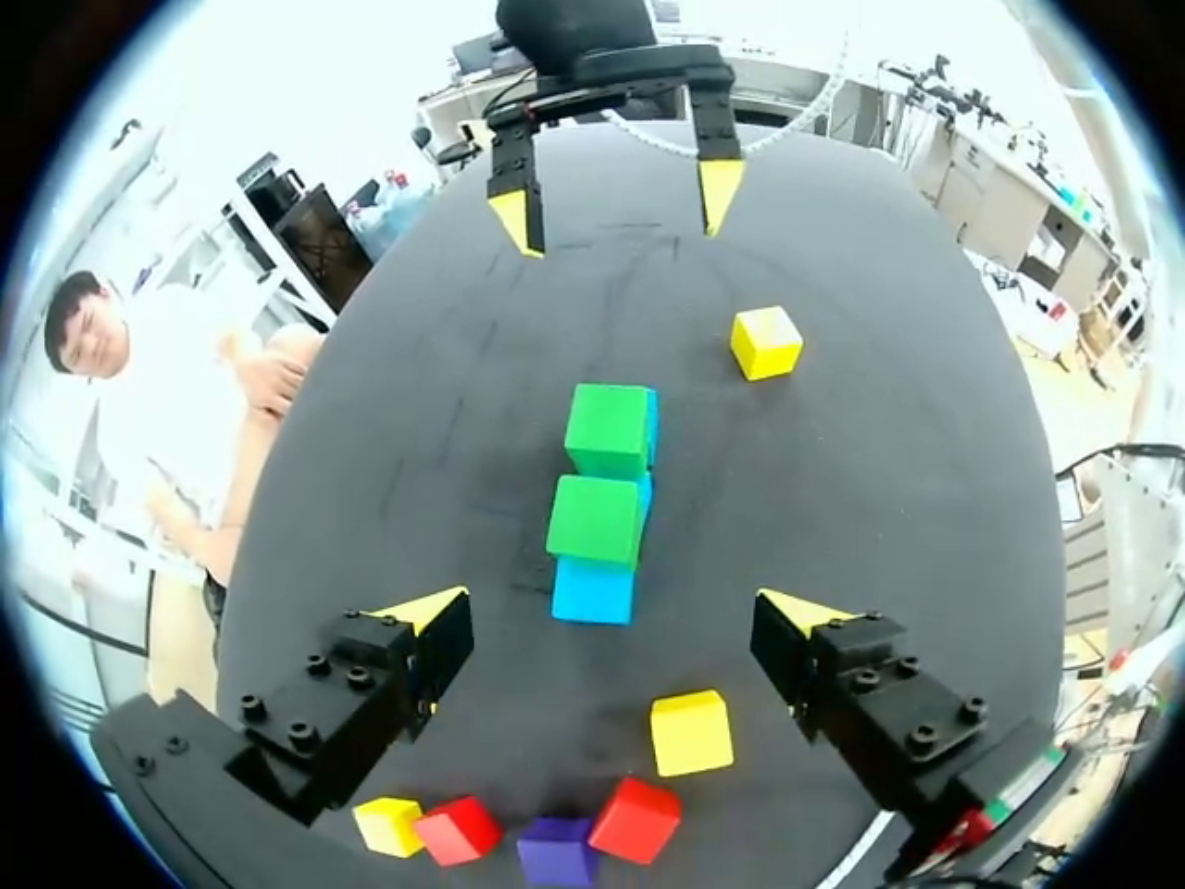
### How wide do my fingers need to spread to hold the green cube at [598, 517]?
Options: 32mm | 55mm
32mm

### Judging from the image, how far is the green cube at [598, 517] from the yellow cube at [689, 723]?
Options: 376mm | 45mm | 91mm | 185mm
91mm

